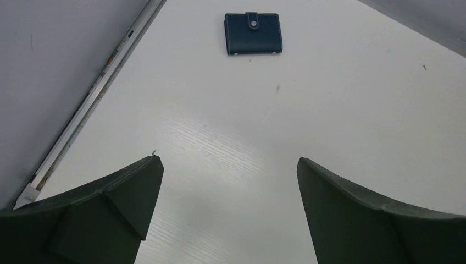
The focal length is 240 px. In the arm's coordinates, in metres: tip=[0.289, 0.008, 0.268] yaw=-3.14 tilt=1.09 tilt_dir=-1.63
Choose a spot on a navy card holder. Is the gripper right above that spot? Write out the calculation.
Navy card holder: at (253, 33)
Where the gripper would land: (216, 175)
Error right in the image ≈ 0.060 m
Error up in the image ≈ 0.262 m
Image right, in the arm's axes = (cos(yaw), sin(yaw)) = (cos(-3.14), sin(-3.14)) = (-1.000, -0.002)
Image up, in the arm's axes = (-sin(yaw), cos(yaw)) = (0.002, -1.000)
Move = error right × image right + error up × image up = 0.060 × (-1.000, -0.002) + 0.262 × (0.002, -1.000) = (-0.059, -0.262) m
New position = tip + move = (0.289, 0.008) + (-0.059, -0.262) = (0.230, -0.254) m
Distance to move = √((-0.059)² + (-0.262)²) = 0.269 m
Lined up (within 0.02 m)? 0.269 ≥ 0.02, so no
